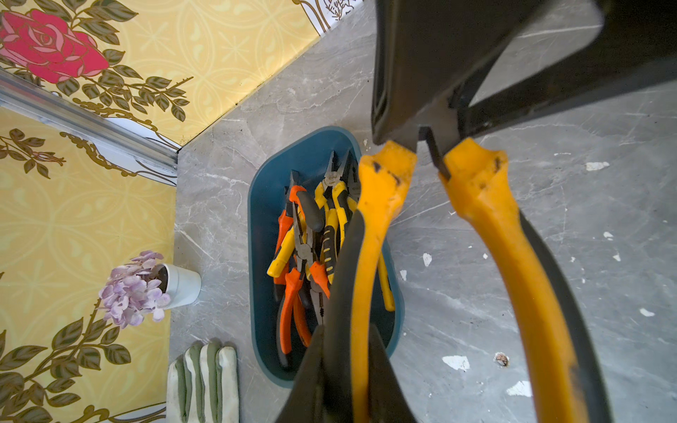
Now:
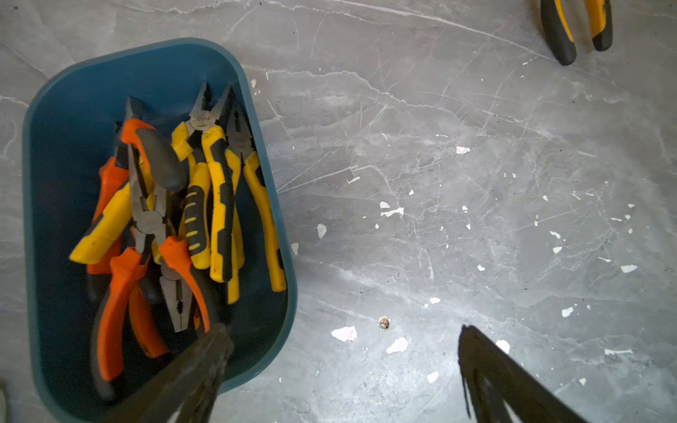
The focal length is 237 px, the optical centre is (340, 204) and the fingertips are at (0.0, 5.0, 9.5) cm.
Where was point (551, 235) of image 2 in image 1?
out of view
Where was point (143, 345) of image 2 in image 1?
[301, 336]
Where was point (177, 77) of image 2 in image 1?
[317, 152]
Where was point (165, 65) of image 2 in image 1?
[310, 147]
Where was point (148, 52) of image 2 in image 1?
[301, 143]
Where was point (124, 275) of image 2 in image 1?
[291, 286]
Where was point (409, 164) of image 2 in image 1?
[520, 190]
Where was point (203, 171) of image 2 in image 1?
[333, 214]
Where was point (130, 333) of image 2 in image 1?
[294, 326]
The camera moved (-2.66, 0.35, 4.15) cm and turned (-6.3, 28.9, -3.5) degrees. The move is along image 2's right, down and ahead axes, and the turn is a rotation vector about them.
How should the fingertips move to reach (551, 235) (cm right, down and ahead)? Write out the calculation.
In image 1: out of view, so can't triangulate
Depth ≈ 23.3 cm
Right of the camera ≈ 20.8 cm
Down from the camera ≈ 2.8 cm
From the fingertips = (right, down, depth) - fingertips = (20.8, 2.8, 23.3) - (0.0, 5.0, 9.5) = (20.8, -2.2, 13.8) cm
Between the fingers? no
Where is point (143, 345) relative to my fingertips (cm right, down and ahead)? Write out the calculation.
In image 1: (301, 336)
Lens distortion: small, but non-square pixels can throw off triangulation
Depth ≈ 17.7 cm
Right of the camera ≈ -14.8 cm
Down from the camera ≈ 9.9 cm
From the fingertips = (right, down, depth) - fingertips = (-14.8, 9.9, 17.7) - (0.0, 5.0, 9.5) = (-14.8, 4.9, 8.2) cm
Between the fingers? no
